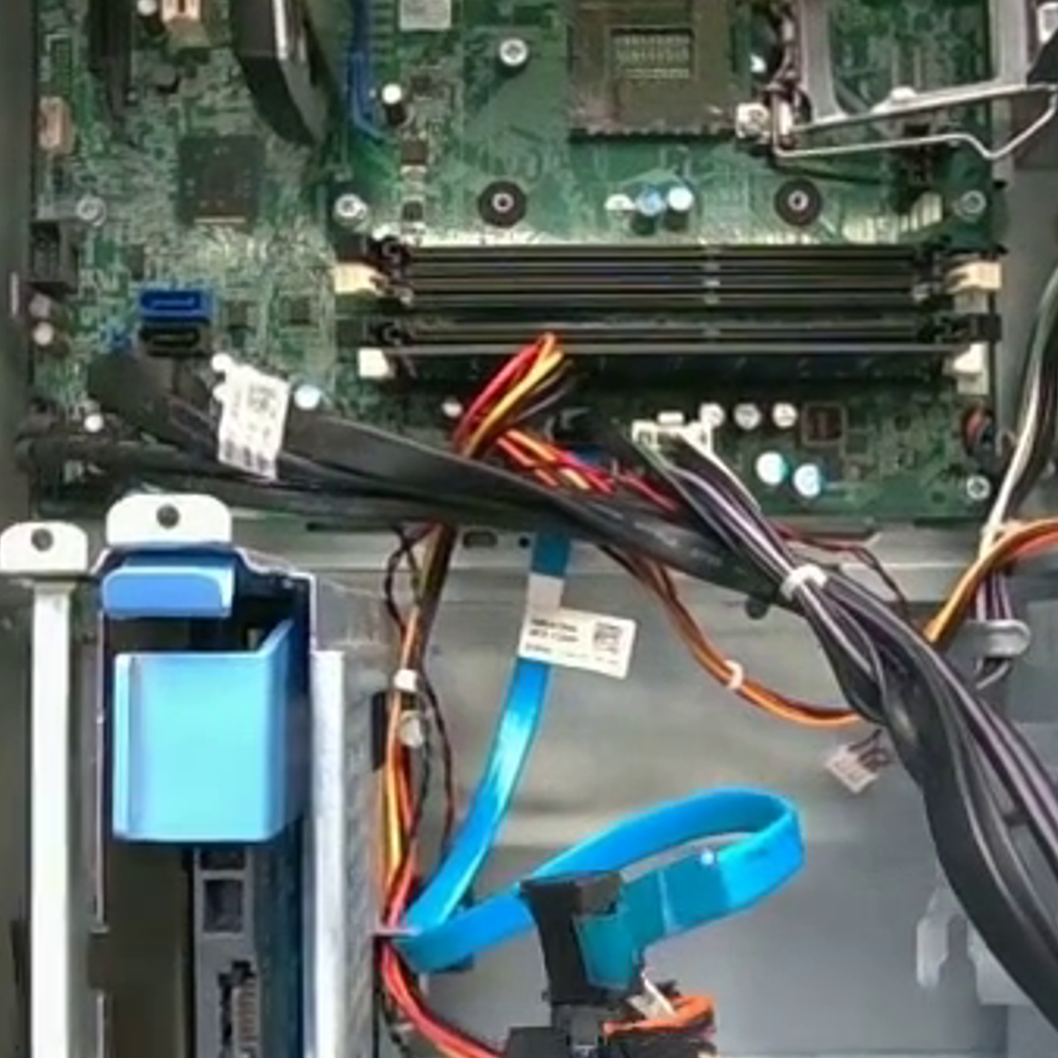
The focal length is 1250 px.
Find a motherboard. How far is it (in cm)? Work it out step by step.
Location: (399, 111)
Endpoints: (35, 183), (993, 183)
Size in the image = 993 - 35 = 958 px
Physical size ≈ 24.5 cm
Distance = focal length × physical size / size in the image = 1250 × 24.5 / 958 = 32.0 cm
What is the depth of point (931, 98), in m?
0.30
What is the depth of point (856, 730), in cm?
32.6
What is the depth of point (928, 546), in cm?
32.1
